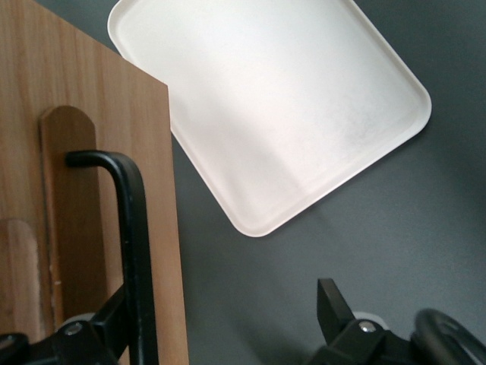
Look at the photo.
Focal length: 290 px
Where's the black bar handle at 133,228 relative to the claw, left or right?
left
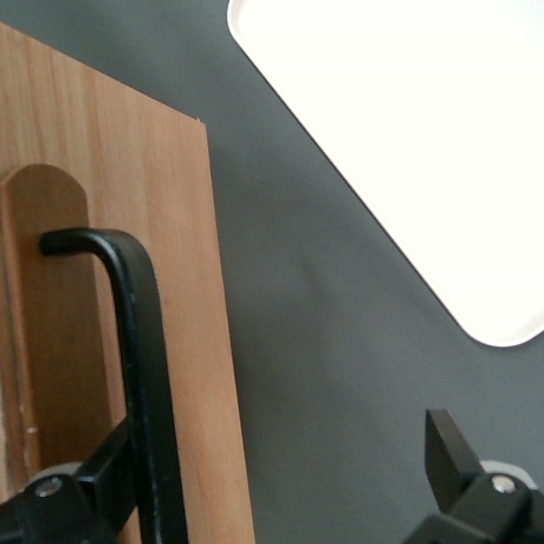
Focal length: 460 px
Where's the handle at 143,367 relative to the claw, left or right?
left
